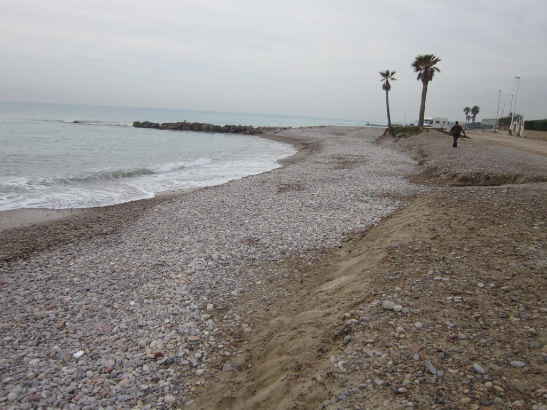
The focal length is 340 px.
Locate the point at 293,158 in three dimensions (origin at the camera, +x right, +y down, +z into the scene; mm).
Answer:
(1838, -4289, 30953)

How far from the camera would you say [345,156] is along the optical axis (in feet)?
91.1

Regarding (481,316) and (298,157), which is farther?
(298,157)

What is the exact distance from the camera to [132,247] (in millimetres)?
8703

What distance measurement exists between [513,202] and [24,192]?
61.4 feet

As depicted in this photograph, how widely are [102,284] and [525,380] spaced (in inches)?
270

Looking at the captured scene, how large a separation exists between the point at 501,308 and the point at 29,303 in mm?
7666

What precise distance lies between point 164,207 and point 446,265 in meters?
9.97

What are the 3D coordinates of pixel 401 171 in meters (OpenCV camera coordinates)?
(7.06, -1.84, 18.62)

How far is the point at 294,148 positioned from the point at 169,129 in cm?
4087

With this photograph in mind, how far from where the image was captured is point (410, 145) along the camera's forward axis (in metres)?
31.0

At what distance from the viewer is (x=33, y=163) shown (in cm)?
2303

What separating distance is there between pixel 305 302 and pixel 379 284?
1.31 metres

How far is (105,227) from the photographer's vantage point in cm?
1052

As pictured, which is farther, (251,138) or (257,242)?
(251,138)

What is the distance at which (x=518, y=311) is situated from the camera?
4352mm

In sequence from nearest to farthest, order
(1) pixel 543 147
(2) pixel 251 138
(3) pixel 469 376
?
(3) pixel 469 376
(1) pixel 543 147
(2) pixel 251 138

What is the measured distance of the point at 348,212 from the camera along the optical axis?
35.4ft

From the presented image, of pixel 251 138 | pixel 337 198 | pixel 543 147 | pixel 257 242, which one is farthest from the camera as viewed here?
pixel 251 138

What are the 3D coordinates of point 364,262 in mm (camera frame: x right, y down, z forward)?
(1837, 1169, 6805)

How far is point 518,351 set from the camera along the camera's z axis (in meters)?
3.68

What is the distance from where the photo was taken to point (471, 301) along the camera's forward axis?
15.3 feet

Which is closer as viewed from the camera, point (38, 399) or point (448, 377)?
point (448, 377)
